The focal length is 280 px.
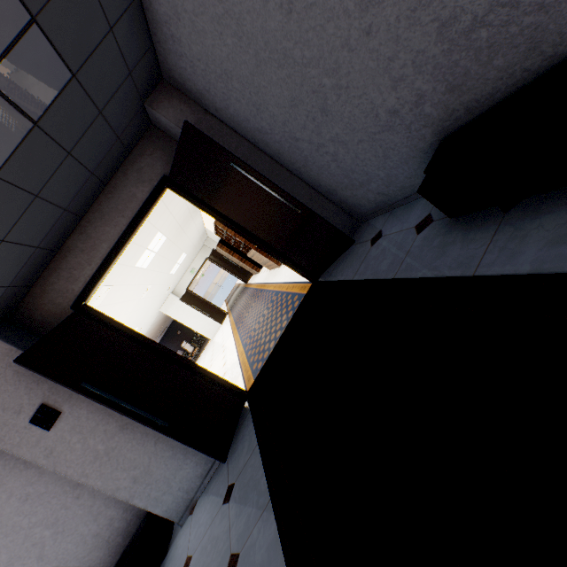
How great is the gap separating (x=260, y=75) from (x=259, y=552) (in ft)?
11.9

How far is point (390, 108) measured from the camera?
205cm

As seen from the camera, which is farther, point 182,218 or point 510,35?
point 182,218

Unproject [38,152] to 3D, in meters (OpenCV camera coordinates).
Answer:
(-2.06, -1.10, 2.38)

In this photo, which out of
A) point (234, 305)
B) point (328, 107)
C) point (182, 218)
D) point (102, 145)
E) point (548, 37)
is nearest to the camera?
point (548, 37)

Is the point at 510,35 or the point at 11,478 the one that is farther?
the point at 11,478

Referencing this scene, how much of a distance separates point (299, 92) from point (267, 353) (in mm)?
3302

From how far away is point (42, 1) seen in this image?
1771 millimetres

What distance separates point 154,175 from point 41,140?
4.66ft

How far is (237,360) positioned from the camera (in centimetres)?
600

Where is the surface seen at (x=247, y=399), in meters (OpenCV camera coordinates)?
(-0.49, 1.59, 3.89)

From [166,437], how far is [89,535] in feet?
5.54

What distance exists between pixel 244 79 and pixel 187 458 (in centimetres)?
414

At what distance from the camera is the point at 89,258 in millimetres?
3539

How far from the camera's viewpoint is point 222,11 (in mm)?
2090

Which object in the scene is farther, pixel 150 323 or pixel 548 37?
pixel 150 323

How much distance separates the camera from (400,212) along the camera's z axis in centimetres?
295

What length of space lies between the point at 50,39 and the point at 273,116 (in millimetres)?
1757

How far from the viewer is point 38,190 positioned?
2625 millimetres

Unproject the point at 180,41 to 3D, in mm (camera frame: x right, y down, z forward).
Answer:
(-956, -2245, 2627)

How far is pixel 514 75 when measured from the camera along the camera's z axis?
1.48 metres

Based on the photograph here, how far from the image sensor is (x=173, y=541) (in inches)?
132

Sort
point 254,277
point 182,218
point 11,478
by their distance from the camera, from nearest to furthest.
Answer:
point 11,478, point 182,218, point 254,277
